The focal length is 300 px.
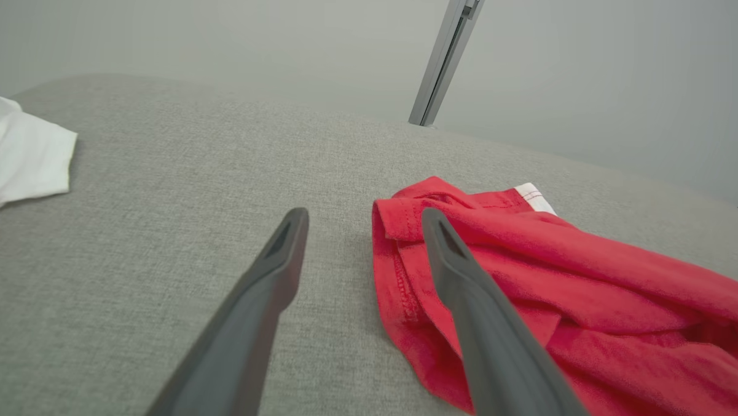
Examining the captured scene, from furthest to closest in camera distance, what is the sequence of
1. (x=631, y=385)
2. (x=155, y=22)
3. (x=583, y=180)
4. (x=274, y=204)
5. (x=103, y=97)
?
(x=155, y=22) → (x=583, y=180) → (x=103, y=97) → (x=274, y=204) → (x=631, y=385)

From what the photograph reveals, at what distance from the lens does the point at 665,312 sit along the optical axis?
14.5 cm

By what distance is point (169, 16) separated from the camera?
551mm

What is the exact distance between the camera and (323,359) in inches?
5.60

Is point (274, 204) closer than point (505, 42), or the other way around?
point (274, 204)

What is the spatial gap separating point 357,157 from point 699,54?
83.4 centimetres

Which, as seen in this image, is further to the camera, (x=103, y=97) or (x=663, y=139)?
(x=663, y=139)

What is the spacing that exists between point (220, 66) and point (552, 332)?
0.711m

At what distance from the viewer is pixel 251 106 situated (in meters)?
0.321

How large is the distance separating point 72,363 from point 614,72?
0.900 metres

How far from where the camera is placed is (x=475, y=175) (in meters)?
0.296

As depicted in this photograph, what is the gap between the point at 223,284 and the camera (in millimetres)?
158

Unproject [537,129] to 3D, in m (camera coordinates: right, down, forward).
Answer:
(0.411, -0.191, 0.709)

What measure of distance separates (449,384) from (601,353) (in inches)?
2.71

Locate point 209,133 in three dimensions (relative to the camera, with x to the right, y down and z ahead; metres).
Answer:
(-0.140, -0.065, 0.260)

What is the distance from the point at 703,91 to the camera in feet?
2.048

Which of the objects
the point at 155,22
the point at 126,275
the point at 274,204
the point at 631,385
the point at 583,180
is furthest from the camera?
the point at 155,22

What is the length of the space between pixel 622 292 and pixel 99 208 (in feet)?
0.967

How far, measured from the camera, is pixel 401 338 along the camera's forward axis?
0.151 meters

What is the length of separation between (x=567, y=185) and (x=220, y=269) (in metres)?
0.346

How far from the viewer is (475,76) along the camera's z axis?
2.087ft

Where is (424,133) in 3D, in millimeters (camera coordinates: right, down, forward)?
(68, -91, 364)

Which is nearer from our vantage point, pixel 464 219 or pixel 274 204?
pixel 464 219
